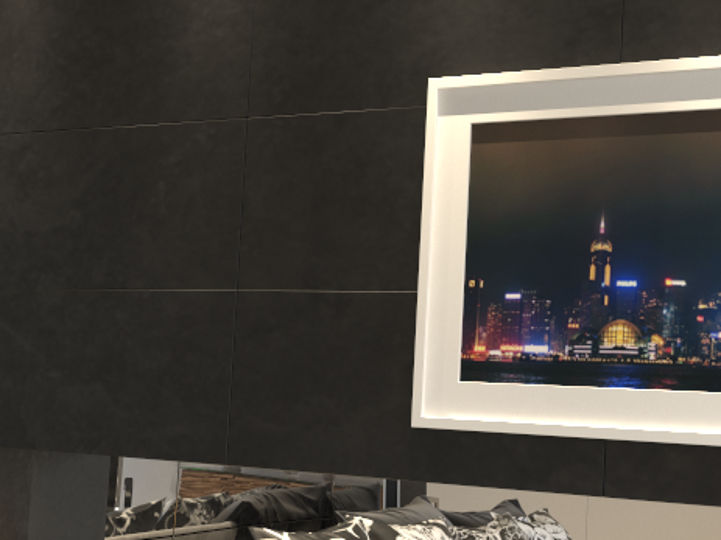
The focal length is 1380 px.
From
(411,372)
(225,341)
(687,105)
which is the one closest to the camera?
(687,105)

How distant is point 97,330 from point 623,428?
146 centimetres

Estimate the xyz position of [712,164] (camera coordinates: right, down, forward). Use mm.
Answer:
(729, -219, 2880)

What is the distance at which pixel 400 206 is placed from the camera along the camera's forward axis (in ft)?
10.6

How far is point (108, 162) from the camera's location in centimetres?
368

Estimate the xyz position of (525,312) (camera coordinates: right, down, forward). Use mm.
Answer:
(363, 93, 3045)

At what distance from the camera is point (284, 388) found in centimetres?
333

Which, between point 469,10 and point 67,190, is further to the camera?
point 67,190

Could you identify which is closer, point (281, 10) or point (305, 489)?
point (281, 10)

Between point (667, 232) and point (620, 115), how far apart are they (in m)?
0.28

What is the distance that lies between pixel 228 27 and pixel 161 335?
0.81 meters

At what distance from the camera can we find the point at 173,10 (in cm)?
363

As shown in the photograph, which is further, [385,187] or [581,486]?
[385,187]

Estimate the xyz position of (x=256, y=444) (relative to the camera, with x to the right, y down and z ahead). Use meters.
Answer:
(-0.25, 0.43, 3.35)

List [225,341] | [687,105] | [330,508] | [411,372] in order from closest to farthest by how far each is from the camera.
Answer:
[687,105]
[411,372]
[225,341]
[330,508]

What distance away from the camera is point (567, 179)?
3032 mm

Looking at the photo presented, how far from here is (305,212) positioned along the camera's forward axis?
3357 millimetres

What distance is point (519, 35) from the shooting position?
313 cm

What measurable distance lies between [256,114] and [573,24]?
0.84 metres

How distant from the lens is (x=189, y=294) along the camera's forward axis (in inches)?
138

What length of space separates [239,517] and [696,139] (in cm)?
167

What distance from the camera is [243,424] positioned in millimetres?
3379

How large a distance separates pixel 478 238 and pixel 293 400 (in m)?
0.61
